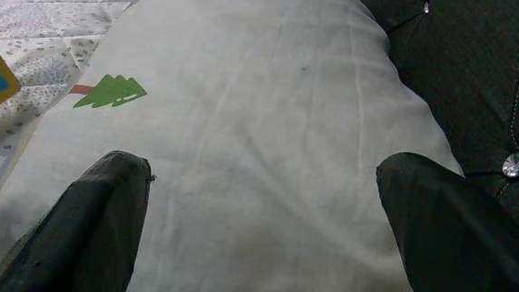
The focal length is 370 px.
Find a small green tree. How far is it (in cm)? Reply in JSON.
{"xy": [118, 91], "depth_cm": 25.2}
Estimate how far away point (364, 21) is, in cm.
37.7
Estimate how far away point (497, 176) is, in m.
0.265
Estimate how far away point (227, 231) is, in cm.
20.7
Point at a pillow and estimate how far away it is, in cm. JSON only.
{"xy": [245, 77], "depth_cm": 25.5}
